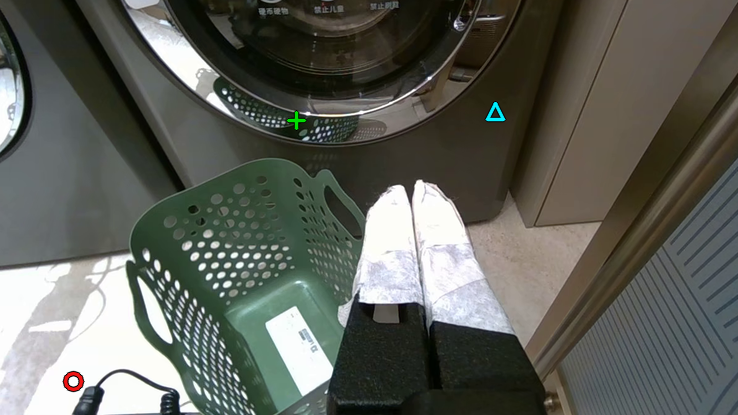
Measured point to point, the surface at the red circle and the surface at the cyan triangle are 0.880 meters apart.
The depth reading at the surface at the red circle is 0.726 meters.
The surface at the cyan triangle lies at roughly 0.651 meters from the camera.
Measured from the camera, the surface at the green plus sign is 0.628 meters away.
